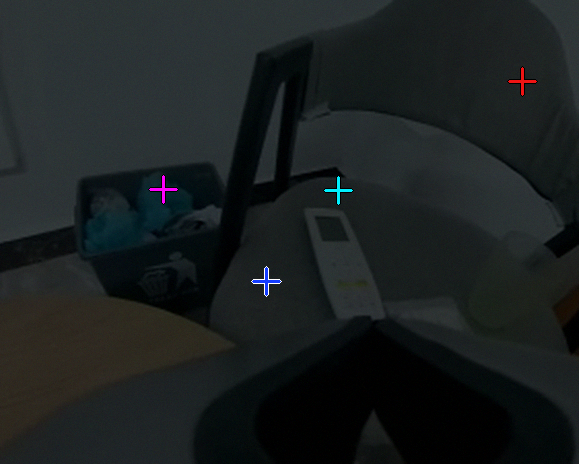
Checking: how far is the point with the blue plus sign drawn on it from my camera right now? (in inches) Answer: 12.6
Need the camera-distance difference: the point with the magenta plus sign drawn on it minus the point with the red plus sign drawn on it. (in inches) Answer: 8.2
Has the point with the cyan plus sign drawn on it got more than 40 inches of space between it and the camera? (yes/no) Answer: no
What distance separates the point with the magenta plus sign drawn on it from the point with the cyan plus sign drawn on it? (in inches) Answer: 13.3
